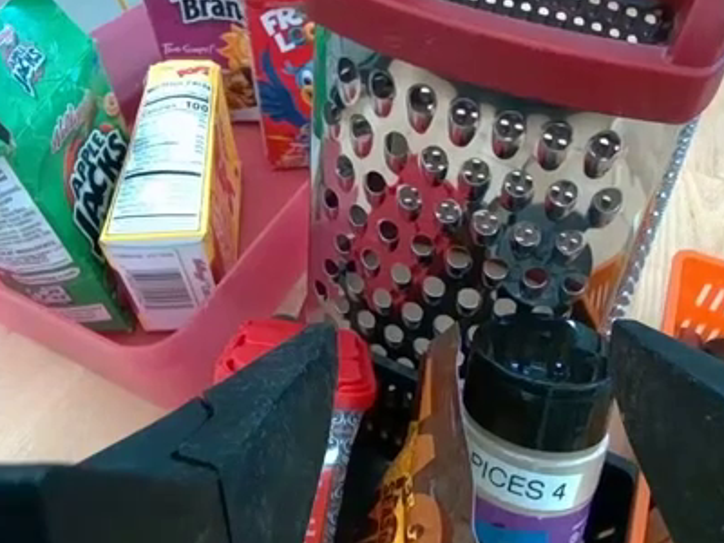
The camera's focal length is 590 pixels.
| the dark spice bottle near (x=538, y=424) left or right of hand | Right. |
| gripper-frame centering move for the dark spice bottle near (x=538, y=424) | 2 centimetres right, 5 centimetres down. |
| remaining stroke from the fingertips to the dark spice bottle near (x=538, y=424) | 4 centimetres. |
